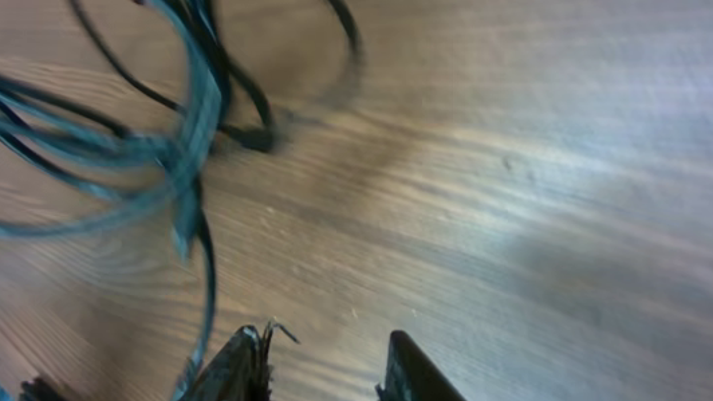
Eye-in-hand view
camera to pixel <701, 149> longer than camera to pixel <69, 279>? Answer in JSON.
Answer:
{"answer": false}
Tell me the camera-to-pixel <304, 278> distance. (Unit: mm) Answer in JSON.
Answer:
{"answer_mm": 310}
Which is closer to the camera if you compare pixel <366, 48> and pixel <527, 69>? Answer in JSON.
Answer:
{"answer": "pixel <527, 69>"}
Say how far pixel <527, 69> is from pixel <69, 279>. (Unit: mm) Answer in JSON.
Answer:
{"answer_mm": 498}
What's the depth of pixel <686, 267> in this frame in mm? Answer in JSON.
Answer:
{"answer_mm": 208}
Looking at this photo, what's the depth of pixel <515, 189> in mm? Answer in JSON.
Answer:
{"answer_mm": 243}
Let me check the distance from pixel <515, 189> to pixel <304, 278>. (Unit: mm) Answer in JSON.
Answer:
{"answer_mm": 154}
